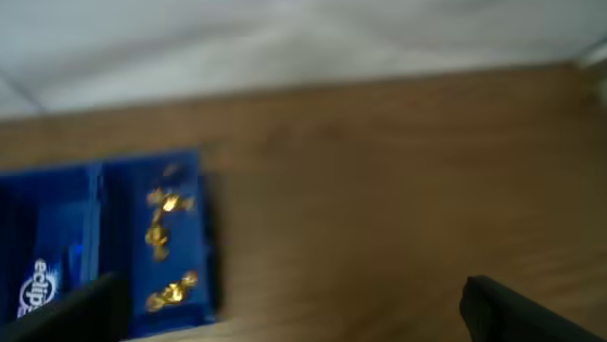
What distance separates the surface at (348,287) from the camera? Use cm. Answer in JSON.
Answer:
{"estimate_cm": 39.0}
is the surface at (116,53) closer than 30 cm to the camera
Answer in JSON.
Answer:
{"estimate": false}
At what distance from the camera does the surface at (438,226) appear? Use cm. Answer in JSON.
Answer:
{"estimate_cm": 43.1}
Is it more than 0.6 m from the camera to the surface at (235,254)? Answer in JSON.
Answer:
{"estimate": false}
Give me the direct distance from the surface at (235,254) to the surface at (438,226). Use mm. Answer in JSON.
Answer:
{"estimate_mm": 242}
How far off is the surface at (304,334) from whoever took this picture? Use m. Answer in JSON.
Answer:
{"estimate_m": 0.366}
